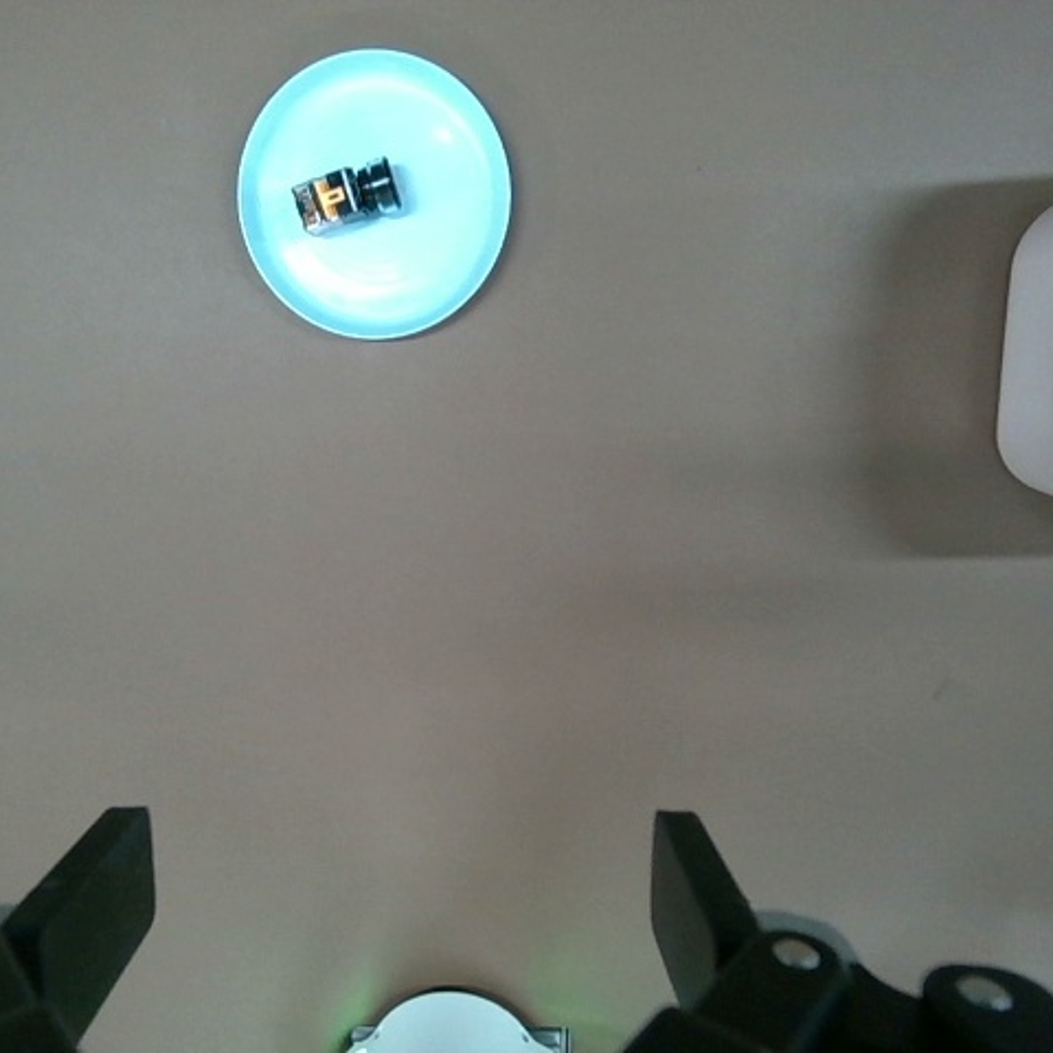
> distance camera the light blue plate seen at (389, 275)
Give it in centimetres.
59.1 cm.
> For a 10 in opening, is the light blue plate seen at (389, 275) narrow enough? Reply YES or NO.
YES.
